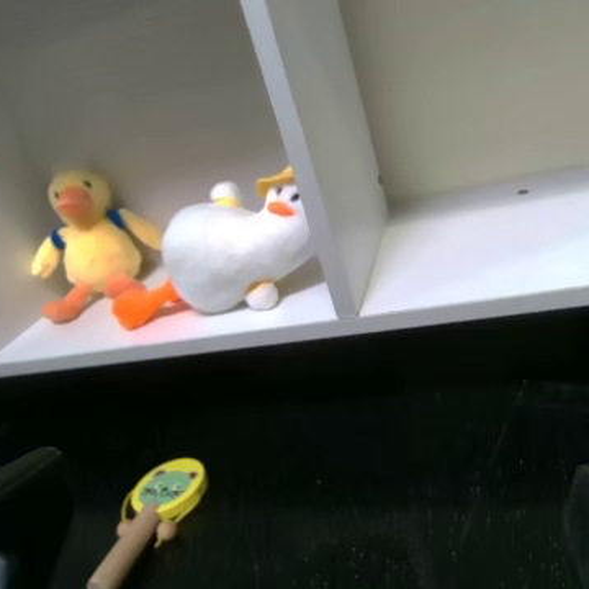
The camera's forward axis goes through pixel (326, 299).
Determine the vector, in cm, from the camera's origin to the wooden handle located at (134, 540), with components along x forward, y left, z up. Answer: 31.3, 11.2, -14.2
